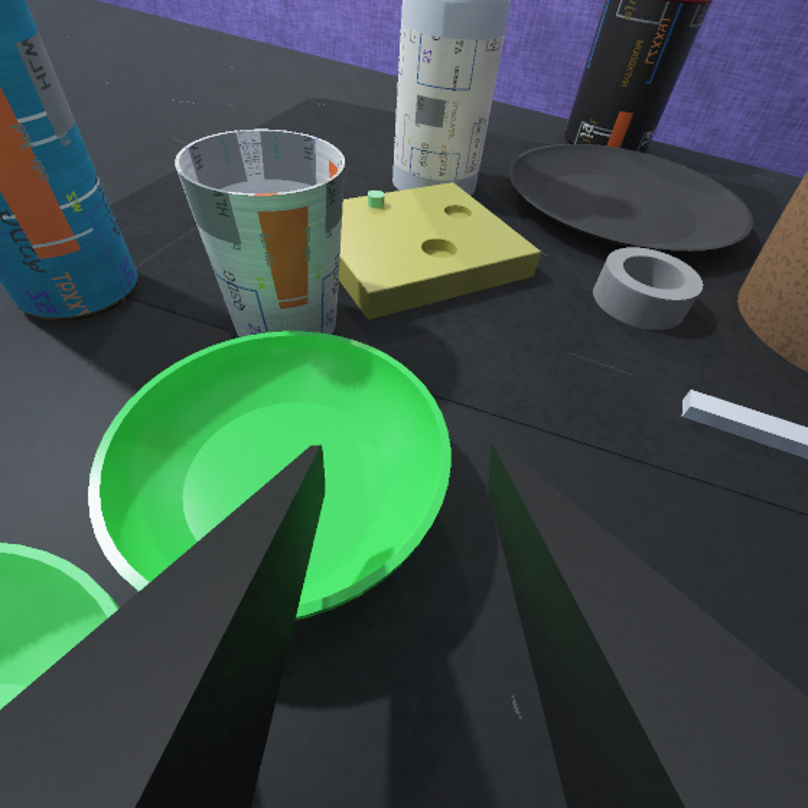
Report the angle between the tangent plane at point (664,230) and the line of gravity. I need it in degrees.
90
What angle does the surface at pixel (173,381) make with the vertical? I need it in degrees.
17
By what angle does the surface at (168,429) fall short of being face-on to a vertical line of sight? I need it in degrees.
44
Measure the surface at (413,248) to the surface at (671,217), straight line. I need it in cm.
20.7
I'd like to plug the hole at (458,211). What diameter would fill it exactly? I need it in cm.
1.7
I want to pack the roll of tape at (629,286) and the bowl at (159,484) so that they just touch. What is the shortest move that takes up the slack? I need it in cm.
13.5
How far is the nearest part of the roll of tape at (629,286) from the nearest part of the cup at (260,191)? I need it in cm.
14.1
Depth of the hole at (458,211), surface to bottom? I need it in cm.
0.4
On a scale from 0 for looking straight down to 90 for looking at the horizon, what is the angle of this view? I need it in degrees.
42
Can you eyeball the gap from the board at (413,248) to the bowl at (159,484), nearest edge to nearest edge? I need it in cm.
4.6
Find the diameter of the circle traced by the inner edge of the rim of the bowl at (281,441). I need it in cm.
10.1
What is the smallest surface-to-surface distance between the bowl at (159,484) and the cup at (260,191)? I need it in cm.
1.3
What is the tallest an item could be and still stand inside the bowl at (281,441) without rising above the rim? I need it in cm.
2.0
